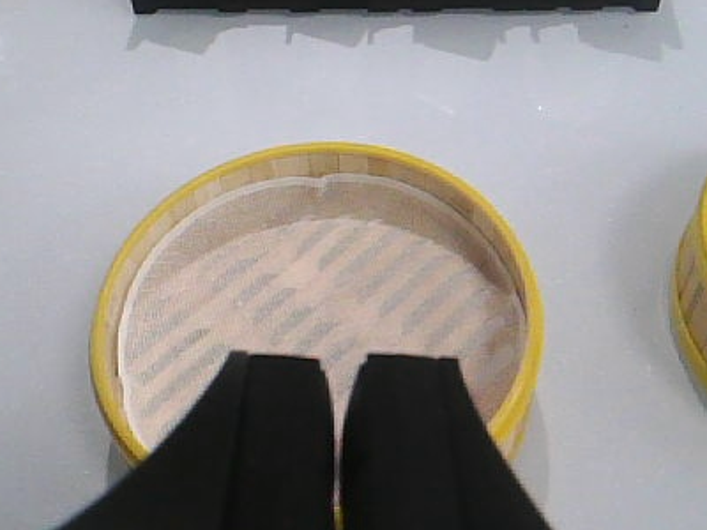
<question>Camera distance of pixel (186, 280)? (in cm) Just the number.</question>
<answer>48.4</answer>
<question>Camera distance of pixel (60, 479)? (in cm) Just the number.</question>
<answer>44.6</answer>
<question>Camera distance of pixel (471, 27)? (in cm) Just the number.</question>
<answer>64.0</answer>
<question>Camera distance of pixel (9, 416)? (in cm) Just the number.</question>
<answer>46.8</answer>
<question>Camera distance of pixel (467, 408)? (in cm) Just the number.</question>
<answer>10.4</answer>
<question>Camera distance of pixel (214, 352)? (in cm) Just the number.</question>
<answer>45.7</answer>
